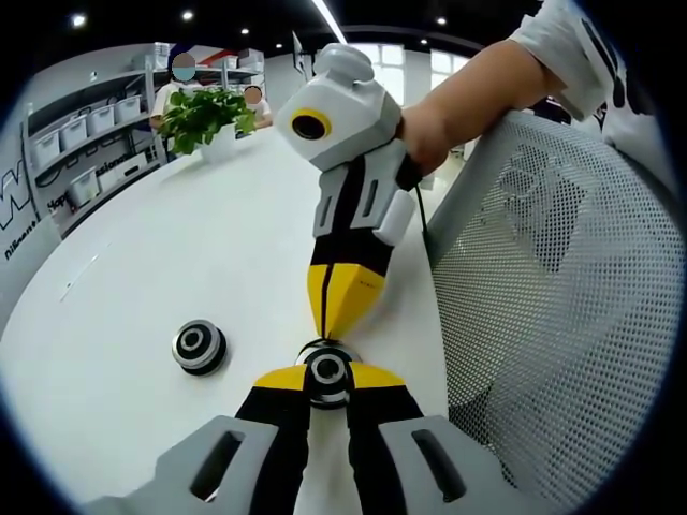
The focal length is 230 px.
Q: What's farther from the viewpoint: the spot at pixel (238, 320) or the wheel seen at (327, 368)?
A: The spot at pixel (238, 320) is more distant.
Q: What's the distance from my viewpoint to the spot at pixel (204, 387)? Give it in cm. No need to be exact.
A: Its depth is about 12 cm.
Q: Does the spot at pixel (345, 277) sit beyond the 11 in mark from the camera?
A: No.
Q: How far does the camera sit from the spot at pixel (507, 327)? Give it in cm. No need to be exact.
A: About 13 cm from the camera.
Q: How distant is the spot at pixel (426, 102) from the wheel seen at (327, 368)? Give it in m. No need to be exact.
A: Roughly 0.24 m in a straight line.
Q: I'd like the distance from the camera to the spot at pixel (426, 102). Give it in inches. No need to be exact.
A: About 6 in from the camera.
